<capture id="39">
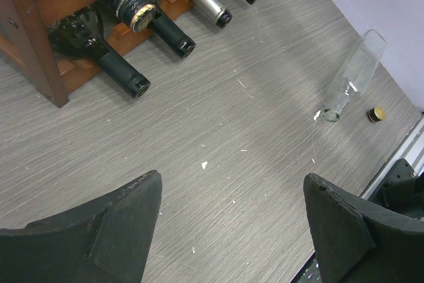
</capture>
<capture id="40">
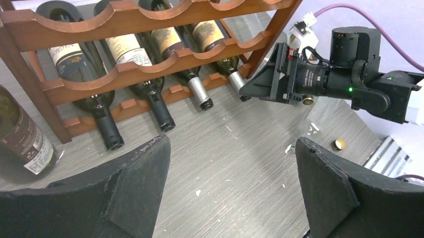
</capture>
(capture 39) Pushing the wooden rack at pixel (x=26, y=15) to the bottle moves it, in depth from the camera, farther
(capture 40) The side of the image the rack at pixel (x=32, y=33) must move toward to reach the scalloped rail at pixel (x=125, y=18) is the right.
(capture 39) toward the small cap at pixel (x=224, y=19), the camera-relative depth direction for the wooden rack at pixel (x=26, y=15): farther
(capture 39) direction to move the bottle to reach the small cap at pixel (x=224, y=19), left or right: left
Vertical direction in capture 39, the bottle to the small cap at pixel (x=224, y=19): up.
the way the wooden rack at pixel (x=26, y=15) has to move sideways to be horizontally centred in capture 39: right.
